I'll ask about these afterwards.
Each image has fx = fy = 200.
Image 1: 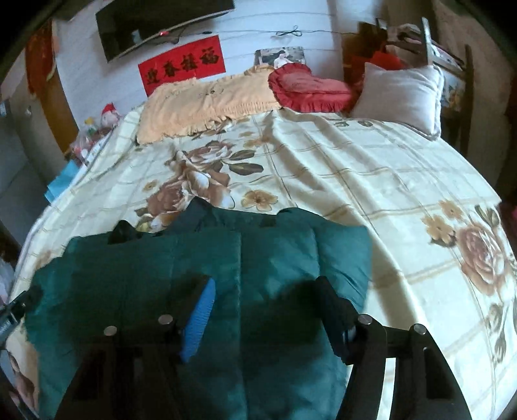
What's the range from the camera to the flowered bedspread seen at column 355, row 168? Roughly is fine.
30cm
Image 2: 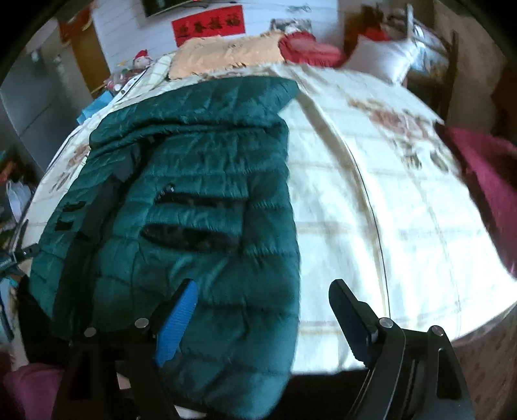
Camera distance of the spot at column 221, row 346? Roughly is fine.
12cm
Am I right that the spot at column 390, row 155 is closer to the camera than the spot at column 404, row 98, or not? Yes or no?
yes
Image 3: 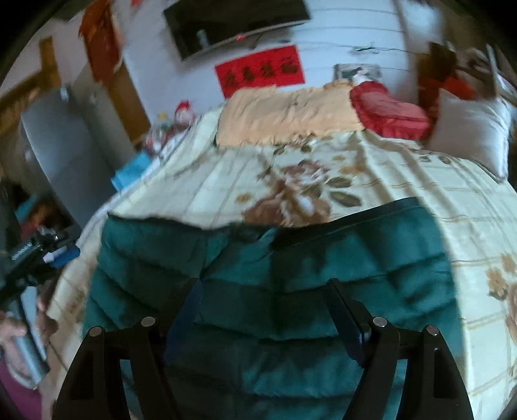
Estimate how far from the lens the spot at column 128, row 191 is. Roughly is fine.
69cm
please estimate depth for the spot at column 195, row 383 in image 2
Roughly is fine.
10cm
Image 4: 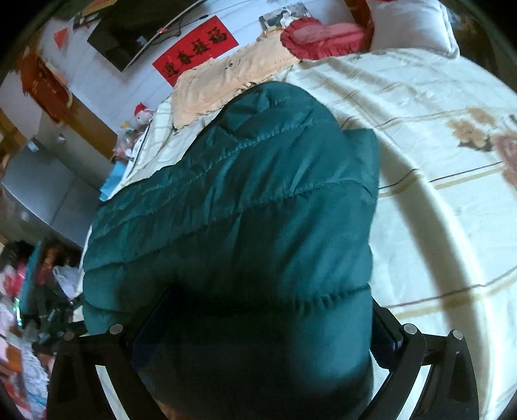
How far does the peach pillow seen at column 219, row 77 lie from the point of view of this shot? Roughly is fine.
68cm
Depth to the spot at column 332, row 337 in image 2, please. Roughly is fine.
14cm
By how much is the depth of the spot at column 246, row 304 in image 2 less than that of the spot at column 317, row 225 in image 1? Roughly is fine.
3cm
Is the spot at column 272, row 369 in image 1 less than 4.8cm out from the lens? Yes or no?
no
